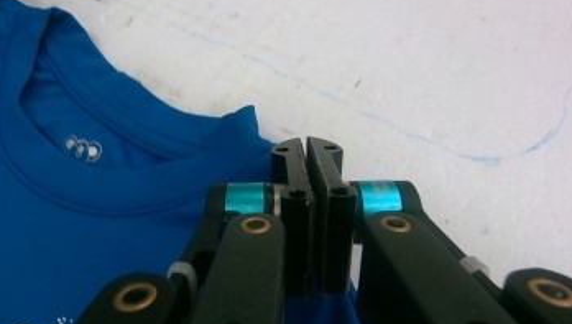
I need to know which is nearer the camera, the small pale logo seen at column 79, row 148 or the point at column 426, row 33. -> small pale logo seen at column 79, row 148
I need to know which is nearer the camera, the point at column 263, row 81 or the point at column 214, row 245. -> point at column 214, row 245
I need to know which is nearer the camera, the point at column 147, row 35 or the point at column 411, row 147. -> point at column 411, row 147
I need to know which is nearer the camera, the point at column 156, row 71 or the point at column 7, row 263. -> point at column 7, row 263
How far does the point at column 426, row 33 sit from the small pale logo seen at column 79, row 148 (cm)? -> 16.0
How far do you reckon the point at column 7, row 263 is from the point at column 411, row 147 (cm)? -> 14.2
